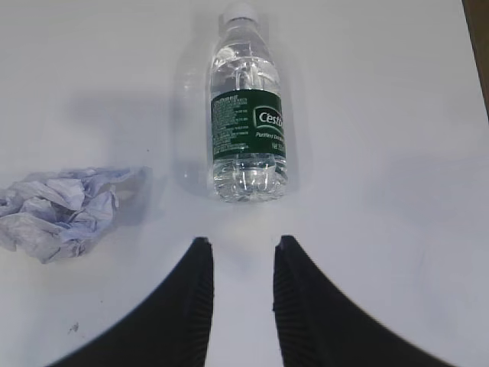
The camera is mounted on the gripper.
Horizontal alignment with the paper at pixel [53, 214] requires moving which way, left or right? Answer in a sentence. To reach the paper at pixel [53, 214], the hand has to go left.
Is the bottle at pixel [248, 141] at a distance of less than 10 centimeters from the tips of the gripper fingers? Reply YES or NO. NO.
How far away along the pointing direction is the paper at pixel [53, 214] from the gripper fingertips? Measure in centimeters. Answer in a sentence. The forward distance from the fingertips along the tool axis to the paper at pixel [53, 214] is 14 centimeters.
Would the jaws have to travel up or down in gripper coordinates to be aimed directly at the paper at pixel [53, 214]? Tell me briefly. Move down.
